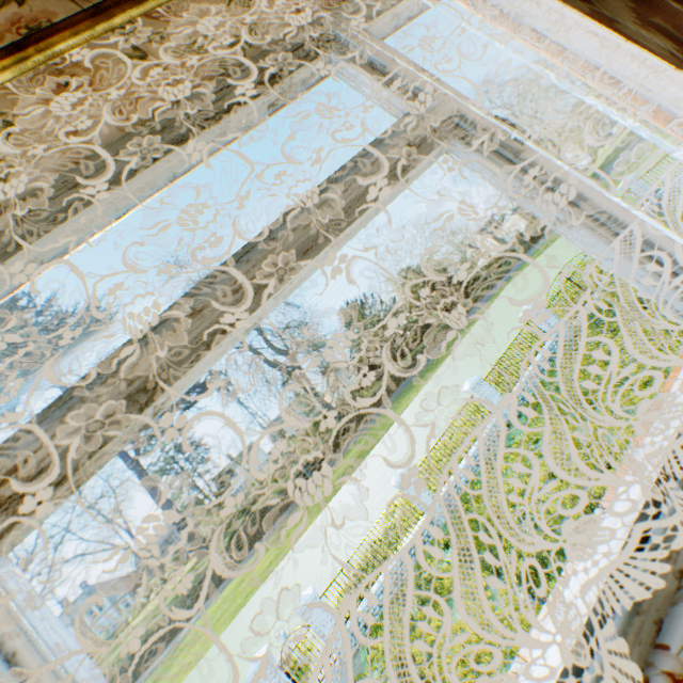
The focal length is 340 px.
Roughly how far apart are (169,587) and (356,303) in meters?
59.3

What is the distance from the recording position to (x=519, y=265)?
60219 millimetres

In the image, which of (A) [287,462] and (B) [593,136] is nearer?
(B) [593,136]

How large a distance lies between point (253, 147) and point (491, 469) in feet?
202

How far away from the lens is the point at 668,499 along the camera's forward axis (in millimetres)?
775

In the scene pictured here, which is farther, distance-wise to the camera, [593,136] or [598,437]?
[593,136]

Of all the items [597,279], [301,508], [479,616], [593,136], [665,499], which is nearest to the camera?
[665,499]

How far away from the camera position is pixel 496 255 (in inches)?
2398

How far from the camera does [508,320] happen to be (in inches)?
1328

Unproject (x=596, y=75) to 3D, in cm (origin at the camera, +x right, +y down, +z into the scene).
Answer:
(114, -120, 154)

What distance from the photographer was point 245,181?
60.0m

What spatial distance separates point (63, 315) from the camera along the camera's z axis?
2194 inches

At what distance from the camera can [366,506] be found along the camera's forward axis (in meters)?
26.6

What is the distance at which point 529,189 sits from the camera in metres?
1.07

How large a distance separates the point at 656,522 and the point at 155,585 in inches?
2979

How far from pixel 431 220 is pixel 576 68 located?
65.8 m

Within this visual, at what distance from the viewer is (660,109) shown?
1.47 m

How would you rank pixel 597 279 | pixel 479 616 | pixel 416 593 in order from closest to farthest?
1. pixel 479 616
2. pixel 416 593
3. pixel 597 279

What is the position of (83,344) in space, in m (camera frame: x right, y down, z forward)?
(-43.51, 0.45, 57.66)

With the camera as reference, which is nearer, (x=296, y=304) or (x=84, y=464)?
(x=84, y=464)

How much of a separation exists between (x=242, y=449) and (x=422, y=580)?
203ft

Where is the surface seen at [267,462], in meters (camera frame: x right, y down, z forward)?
(-14.62, 23.87, 67.31)

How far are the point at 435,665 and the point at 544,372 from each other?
12303mm
